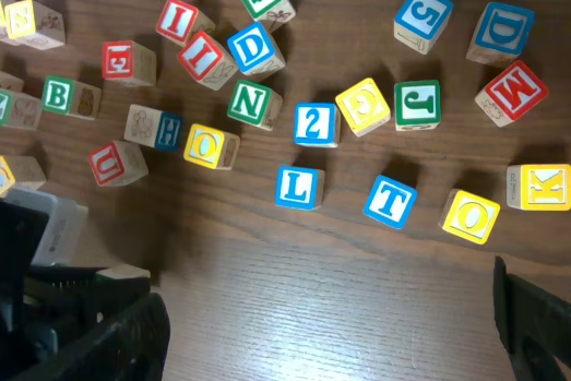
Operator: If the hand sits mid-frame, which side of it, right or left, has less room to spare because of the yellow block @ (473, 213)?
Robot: right
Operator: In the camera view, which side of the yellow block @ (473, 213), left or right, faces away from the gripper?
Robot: right
